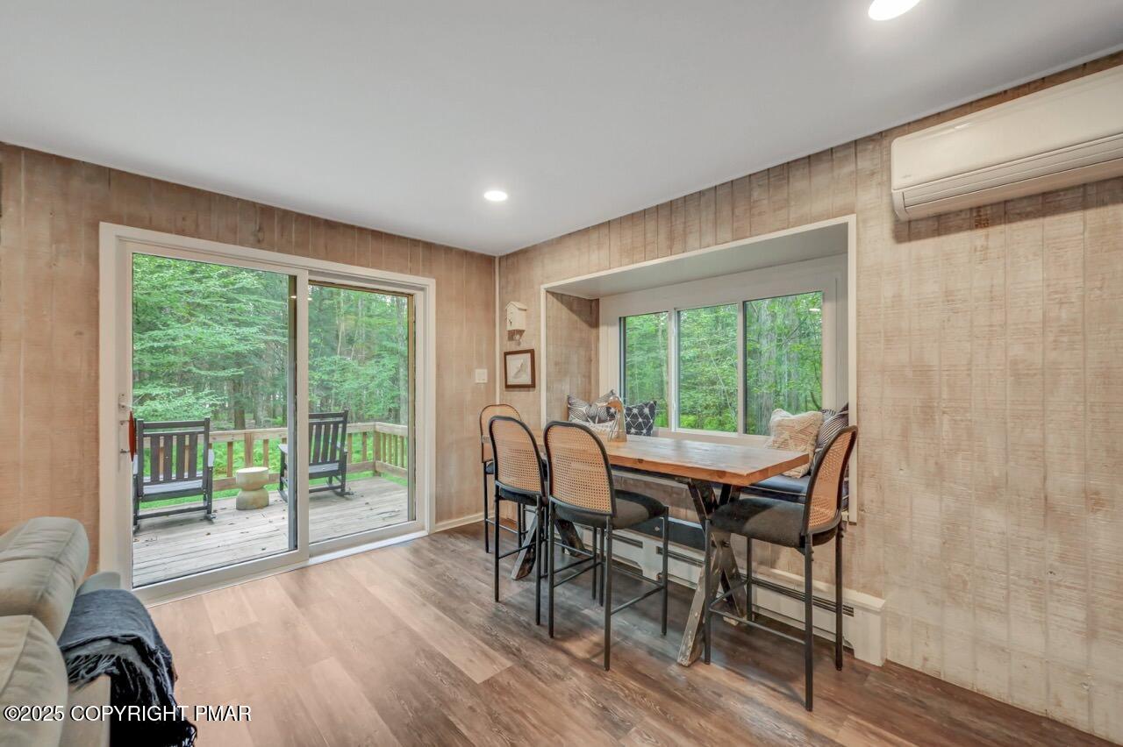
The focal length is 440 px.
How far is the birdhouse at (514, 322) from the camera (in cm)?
379.0
